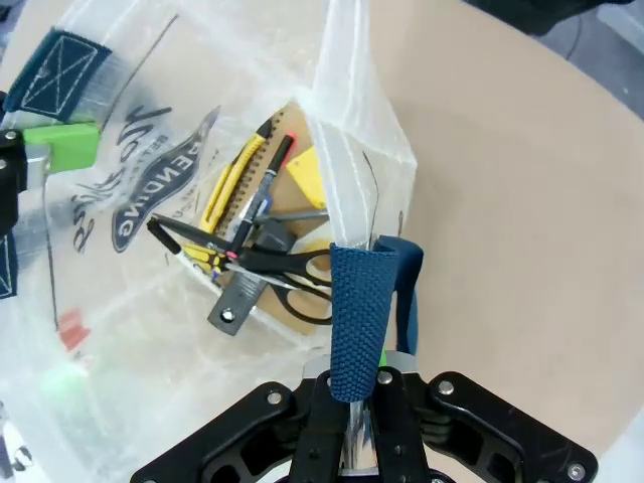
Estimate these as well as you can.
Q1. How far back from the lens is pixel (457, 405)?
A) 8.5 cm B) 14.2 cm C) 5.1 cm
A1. A

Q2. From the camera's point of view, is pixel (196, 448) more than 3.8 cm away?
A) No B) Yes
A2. B

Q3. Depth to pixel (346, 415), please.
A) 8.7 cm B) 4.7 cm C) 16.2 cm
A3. A

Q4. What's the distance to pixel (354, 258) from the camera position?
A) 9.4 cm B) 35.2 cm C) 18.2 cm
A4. A

